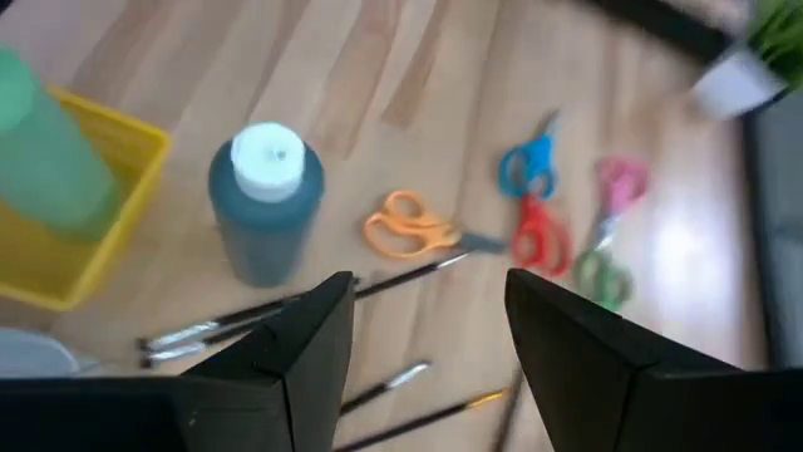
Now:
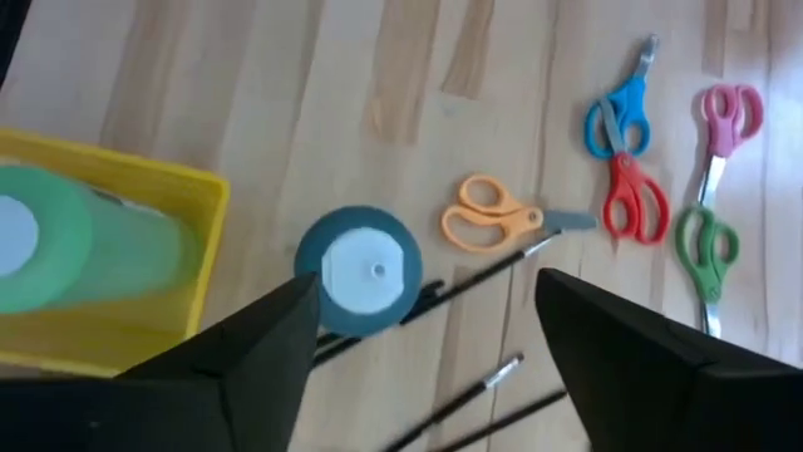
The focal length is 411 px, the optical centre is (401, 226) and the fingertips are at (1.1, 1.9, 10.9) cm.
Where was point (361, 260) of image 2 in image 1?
[264, 146]
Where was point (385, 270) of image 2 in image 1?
[286, 156]
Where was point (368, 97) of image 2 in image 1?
[315, 114]
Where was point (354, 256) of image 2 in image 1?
[258, 143]
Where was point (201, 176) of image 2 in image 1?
[146, 128]
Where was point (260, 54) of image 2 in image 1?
[226, 64]
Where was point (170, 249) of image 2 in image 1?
[95, 184]
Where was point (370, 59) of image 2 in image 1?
[322, 86]
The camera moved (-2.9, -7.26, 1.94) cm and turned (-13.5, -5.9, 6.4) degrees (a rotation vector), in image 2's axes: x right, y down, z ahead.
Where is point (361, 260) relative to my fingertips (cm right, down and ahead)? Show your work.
Match in image 1: (264, 146)
Lens distortion: small
Corrected for the turn = (264, 146) rotated by (13.5, 5.9, -6.4) degrees = (288, 58)
Parallax in y = 58 - 260 = -202 px
Pixels from centre = 58 - 226 = -168 px
Depth = (focal length · move down - pixels from centre · move ahead) / parallax = (411 · (-7.26) - (-168) · 1.94) / (-202) = (-2983.86 - (-325.92)) / (-202) = -2657.94 / (-202) = 13.2 cm
Right of the camera = (x - centre x) · depth / focal length = (361 - 401) · 13.2 / 411 = -1.3 cm
Down from the camera = (y - centre y) · depth / focal length = (260 - 226) · 13.2 / 411 = 1.1 cm
From the fingertips = (right, down, depth) - fingertips = (-1.3, 1.1, 13.2) - (1.1, 1.9, 10.9) = (-2.4, -0.8, 2.3) cm
Would closing now pinch that exact spot? no
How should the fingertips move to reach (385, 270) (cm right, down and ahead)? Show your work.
Match in image 1: (286, 156)
Lens distortion: small
Corrected for the turn = (286, 156) rotated by (13.5, 5.9, -6.4) degrees = (312, 65)
Parallax in y = 65 - 270 = -205 px
Pixels from centre = 65 - 226 = -161 px
Depth = (focal length · move down - pixels from centre · move ahead) / parallax = (411 · (-7.26) - (-161) · 1.94) / (-205) = (-2983.86 - (-312.34)) / (-205) = -2671.52 / (-205) = 13.0 cm
Right of the camera = (x - centre x) · depth / focal length = (385 - 401) · 13.0 / 411 = -0.5 cm
Down from the camera = (y - centre y) · depth / focal length = (270 - 226) · 13.0 / 411 = 1.4 cm
From the fingertips = (right, down, depth) - fingertips = (-0.5, 1.4, 13.0) - (1.1, 1.9, 10.9) = (-1.6, -0.5, 2.1) cm
Would closing now pinch that exact spot? no
